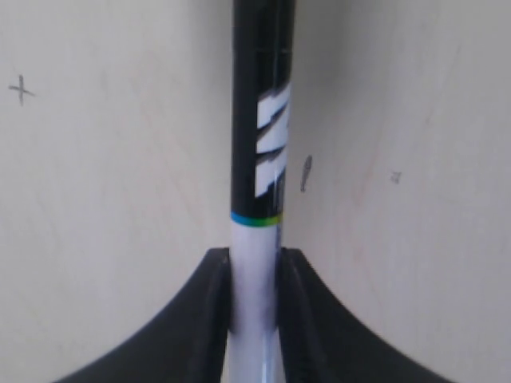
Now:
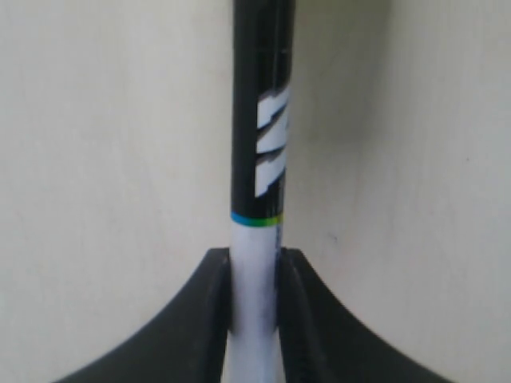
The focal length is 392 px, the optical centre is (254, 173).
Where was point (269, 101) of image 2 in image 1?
moved
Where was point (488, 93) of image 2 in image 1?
out of view
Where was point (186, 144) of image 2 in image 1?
out of view
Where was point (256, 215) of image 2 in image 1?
moved
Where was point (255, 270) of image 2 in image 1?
moved
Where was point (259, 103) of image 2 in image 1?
moved
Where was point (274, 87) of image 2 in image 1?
moved
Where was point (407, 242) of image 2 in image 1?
out of view
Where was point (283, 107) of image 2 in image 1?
moved
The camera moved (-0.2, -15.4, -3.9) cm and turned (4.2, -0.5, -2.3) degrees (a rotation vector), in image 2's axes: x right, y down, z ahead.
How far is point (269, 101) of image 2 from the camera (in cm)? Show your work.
Same point in image 1: it moved, so can't triangulate
Depth by eye ≈ 9.0 cm
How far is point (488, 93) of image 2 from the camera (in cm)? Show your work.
Same point in image 1: out of view, so can't triangulate
Depth by eye ≈ 14.1 cm
